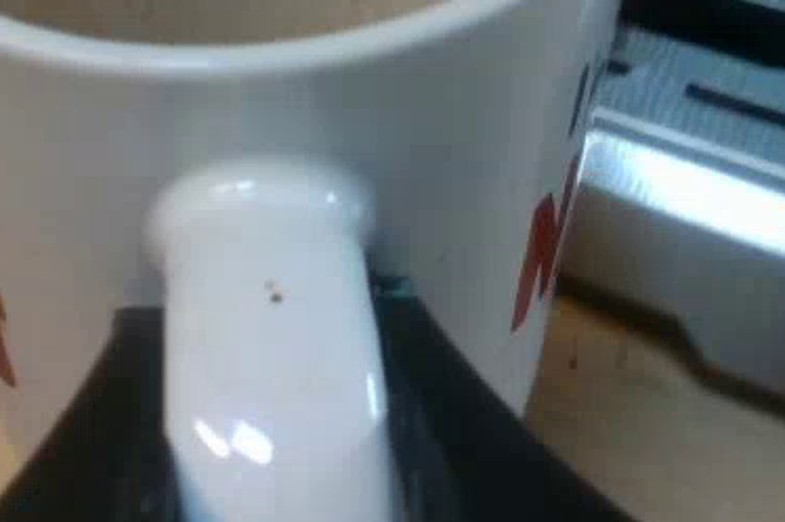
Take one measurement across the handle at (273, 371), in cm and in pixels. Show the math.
Real size ≈ 1.5 cm
Endpoints: (166, 380), (380, 363)
Apparent size = sqrt((380 - 166)^2 + (380 - 363)^2) = 215 px
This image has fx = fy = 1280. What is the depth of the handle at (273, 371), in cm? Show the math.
Depth = focal length * real size / apparent size = 1280 * 1.5 / 215 = 8.9 cm
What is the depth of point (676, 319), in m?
0.287
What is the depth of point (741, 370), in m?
0.277
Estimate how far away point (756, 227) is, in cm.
25.4
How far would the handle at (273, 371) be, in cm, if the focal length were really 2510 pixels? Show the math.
Depth = focal length * real size / apparent size = 2510 * 1.5 / 215 = 17.5 cm
